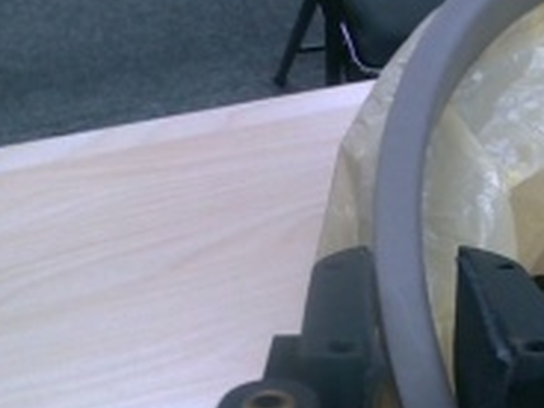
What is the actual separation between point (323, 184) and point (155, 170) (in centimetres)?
10.8

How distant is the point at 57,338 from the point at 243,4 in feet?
3.91

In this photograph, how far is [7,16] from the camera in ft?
4.71

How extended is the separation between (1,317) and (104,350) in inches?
2.43

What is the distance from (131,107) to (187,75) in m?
0.13

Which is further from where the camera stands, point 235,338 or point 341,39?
point 341,39

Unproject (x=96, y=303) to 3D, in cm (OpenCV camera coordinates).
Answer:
(-9.9, 5.7, 37.8)

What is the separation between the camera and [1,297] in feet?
1.25

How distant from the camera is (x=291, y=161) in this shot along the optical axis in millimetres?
430

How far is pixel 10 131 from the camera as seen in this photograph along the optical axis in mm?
1272

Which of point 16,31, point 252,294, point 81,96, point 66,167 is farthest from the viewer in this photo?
point 16,31

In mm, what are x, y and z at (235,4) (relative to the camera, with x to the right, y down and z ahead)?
(-73, -426, 1446)

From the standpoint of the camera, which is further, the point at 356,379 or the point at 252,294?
the point at 252,294

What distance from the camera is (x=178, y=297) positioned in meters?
0.38

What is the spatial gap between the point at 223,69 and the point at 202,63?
4.6cm

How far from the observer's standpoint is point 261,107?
1.495 feet

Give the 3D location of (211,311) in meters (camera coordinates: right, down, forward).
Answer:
(-0.034, 0.063, 0.373)

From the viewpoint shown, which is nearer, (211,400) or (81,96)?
(211,400)

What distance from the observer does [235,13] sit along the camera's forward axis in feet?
4.69

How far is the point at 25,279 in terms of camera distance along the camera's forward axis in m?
0.39

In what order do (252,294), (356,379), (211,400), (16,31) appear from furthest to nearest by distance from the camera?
(16,31) > (252,294) > (211,400) > (356,379)

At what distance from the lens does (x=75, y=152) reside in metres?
0.43

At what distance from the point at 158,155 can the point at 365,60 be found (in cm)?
49.3
